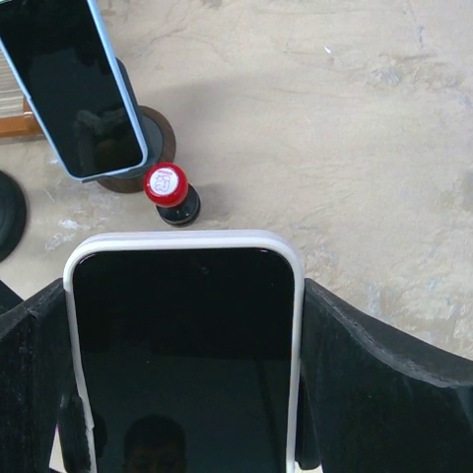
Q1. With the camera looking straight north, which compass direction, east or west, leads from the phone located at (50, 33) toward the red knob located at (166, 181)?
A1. East.

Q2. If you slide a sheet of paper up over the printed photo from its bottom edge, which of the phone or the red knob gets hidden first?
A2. The red knob.

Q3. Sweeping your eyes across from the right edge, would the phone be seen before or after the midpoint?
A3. After.

